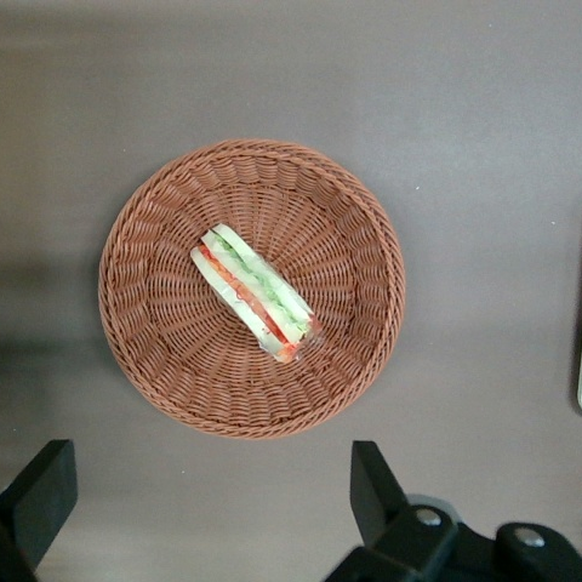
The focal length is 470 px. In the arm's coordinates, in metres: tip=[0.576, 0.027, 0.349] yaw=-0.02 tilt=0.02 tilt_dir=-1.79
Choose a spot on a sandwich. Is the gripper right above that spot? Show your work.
Sandwich: at (254, 294)
Spot straight below the gripper: (237, 305)
Gap right in the picture ≈ 0.015 m
Gap up in the picture ≈ 0.009 m
Picture right, in the arm's axes = (cos(yaw), sin(yaw)) = (cos(-0.02), sin(-0.02)) = (1.000, -0.020)
Picture up, in the arm's axes = (-sin(yaw), cos(yaw)) = (0.020, 1.000)
Move = gap right × picture right + gap up × picture up = 0.015 × (1.000, -0.020) + 0.009 × (0.020, 1.000) = (0.015, 0.009) m
New position = tip + move = (0.576, 0.027) + (0.015, 0.009) = (0.591, 0.036) m
Length of the move = √(0.015² + 0.009²) = 0.017 m
Lined up (within 0.02 m)? 0.017 < 0.02, so yes
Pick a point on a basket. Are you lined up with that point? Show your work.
Basket: at (152, 363)
Spot straight below the gripper: (237, 305)
Gap right in the picture ≈ -0.090 m
Gap up in the picture ≈ -0.072 m
Picture right, in the arm's axes = (cos(yaw), sin(yaw)) = (cos(-0.02), sin(-0.02)) = (1.000, -0.020)
Picture up, in the arm's axes = (-sin(yaw), cos(yaw)) = (0.020, 1.000)
Move = gap right × picture right + gap up × picture up = -0.090 × (1.000, -0.020) + (-0.072) × (0.020, 1.000) = (-0.091, -0.070) m
New position = tip + move = (0.576, 0.027) + (-0.091, -0.070) = (0.485, -0.043) m
Length of the move = √((-0.091)² + (-0.070)²) = 0.115 m
Lined up (within 0.02 m)? 0.115 ≥ 0.02, so no
